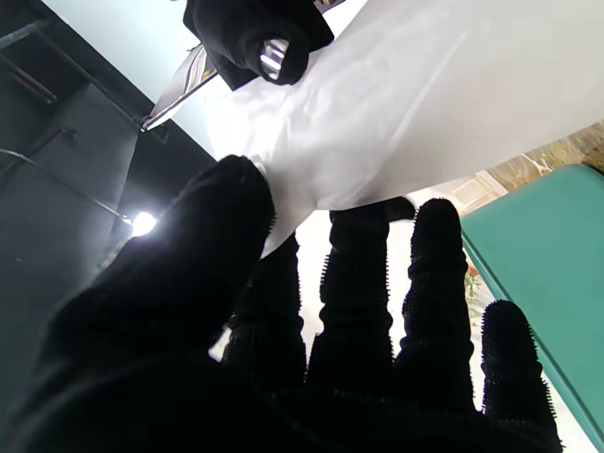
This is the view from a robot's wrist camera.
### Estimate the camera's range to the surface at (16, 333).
216.8 centimeters.

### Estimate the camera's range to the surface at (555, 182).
32.9 centimeters.

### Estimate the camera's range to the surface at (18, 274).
240.9 centimeters.

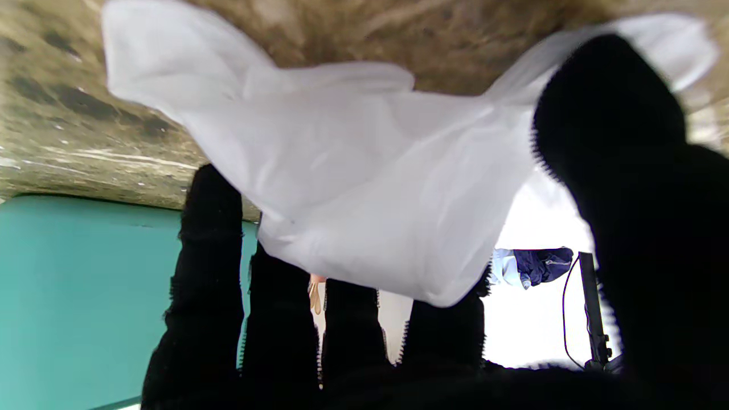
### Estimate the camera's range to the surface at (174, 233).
26.7 centimeters.

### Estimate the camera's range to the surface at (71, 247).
21.2 centimeters.

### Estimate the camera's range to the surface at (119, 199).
23.5 centimeters.

